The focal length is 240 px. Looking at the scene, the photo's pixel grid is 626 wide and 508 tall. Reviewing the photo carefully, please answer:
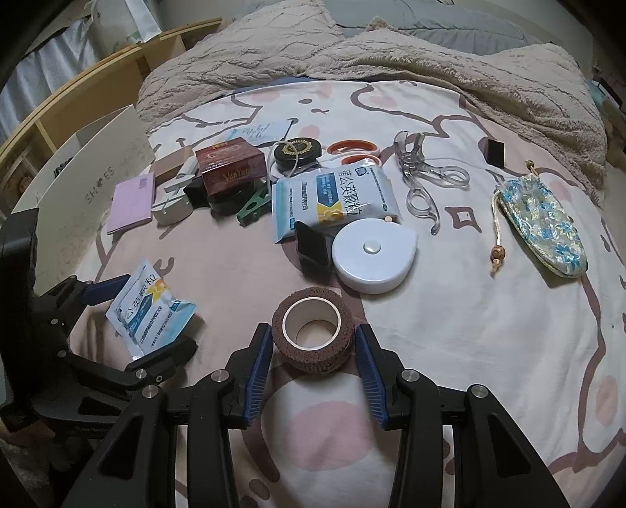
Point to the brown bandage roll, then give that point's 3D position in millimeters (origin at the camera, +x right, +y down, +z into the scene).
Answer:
(311, 335), at (-2, 37, 135)

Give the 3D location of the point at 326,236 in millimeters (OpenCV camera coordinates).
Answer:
(7, -20, 147)

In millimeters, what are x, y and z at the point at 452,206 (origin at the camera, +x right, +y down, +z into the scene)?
(111, -51, 167)

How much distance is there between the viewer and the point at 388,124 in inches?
10.14

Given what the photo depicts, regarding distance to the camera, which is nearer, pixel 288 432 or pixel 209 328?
pixel 288 432

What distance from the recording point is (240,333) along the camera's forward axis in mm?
144

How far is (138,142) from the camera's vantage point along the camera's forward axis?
10.84 inches

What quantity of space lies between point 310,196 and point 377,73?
1.175 ft

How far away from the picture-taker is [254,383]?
3.14 inches

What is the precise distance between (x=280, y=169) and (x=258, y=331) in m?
0.174

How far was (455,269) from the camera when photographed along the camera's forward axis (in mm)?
142

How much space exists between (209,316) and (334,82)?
420 mm

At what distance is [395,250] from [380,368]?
0.268ft

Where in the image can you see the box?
(84, 195)

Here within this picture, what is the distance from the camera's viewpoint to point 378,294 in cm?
14.5

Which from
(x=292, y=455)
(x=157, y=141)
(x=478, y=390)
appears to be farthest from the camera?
(x=157, y=141)

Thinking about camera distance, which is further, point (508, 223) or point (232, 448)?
point (508, 223)

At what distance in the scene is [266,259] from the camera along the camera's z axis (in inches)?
6.79

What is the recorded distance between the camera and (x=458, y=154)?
0.209 meters
